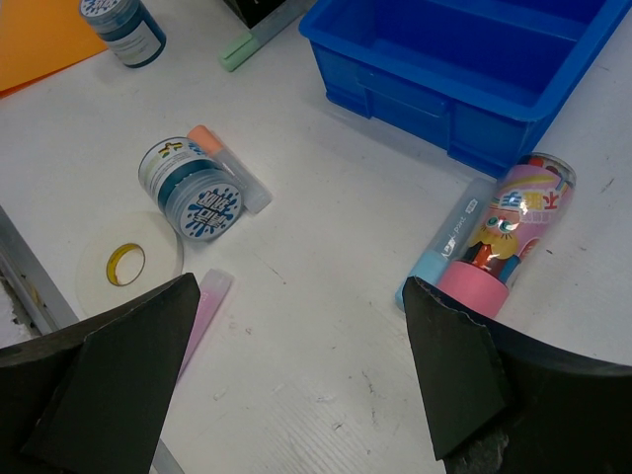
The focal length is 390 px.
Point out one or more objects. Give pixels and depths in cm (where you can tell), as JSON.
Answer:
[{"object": "tape", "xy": [153, 248], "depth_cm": 35.7}, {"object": "pink tube", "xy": [513, 227], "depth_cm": 24.8}, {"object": "jar", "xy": [193, 193], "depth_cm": 30.0}, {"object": "orange-capped marker", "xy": [232, 168]}, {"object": "blue marker", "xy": [444, 248], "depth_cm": 28.1}, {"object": "pink highlighter", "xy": [209, 301], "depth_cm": 33.0}]

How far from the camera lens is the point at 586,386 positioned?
0.050 metres

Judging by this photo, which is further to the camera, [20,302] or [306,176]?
[20,302]

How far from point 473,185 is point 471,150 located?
0.027 meters

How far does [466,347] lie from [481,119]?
0.217 meters

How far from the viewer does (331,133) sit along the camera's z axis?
14.28 inches

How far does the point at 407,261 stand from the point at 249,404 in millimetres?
162

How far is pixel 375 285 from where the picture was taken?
11.81 inches

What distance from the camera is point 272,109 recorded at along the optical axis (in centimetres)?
39.2

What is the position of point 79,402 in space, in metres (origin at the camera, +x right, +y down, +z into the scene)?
(-0.048, 0.032, 0.077)

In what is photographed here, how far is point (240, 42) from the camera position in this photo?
41.6 cm

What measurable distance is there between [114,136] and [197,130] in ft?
0.407

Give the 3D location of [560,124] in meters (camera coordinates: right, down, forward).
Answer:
(0.197, -0.095, 0.309)

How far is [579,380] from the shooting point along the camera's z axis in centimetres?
5.2

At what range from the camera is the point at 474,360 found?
8.6cm

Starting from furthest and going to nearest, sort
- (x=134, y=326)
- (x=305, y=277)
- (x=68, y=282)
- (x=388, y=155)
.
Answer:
1. (x=68, y=282)
2. (x=388, y=155)
3. (x=305, y=277)
4. (x=134, y=326)

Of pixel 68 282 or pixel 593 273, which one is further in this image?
pixel 68 282

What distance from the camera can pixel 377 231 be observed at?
31.6 cm
